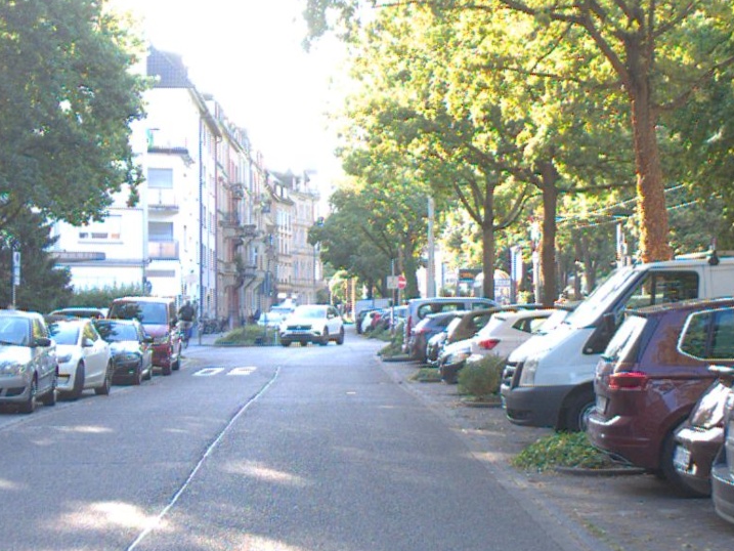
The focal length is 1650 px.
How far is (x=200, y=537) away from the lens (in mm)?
10974

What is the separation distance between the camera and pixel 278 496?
13537 millimetres

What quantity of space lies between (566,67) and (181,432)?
43.8 feet

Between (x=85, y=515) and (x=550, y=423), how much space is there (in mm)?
6723

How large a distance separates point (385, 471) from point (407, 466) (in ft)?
2.10

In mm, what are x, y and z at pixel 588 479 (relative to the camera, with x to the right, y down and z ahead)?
(1984, 1752, 14819)

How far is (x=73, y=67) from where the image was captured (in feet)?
149

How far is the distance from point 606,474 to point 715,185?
21.0 m

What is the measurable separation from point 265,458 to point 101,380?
15.4 m

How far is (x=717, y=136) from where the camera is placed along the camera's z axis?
39540 millimetres

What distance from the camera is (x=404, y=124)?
115 feet

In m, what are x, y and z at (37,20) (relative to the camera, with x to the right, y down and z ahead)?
(-7.84, -5.75, 39.32)

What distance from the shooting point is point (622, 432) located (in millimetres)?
13642

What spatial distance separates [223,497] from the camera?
13.3 meters

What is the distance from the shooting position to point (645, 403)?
13.5 meters

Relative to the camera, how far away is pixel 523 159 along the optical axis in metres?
36.1

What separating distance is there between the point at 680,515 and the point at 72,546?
14.9 feet

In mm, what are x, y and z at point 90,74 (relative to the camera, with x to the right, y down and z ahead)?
(-7588, -5244, 45405)
